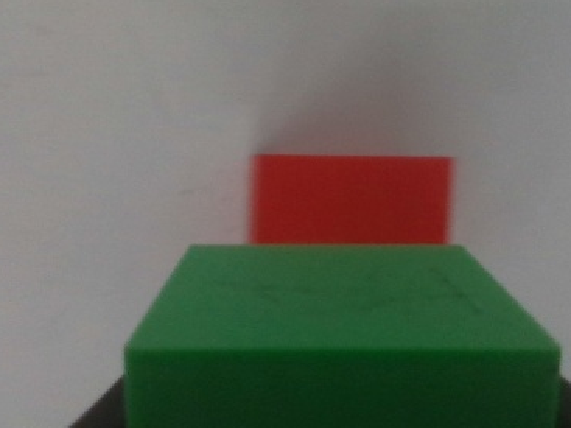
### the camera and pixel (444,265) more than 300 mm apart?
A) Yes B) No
B

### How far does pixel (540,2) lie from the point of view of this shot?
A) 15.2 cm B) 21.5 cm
B

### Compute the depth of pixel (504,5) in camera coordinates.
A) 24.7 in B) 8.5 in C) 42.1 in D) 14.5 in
B

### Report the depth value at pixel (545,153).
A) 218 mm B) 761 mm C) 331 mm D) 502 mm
A

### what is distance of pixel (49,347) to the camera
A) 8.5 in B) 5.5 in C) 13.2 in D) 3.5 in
A

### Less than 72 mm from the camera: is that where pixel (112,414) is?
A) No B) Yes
A

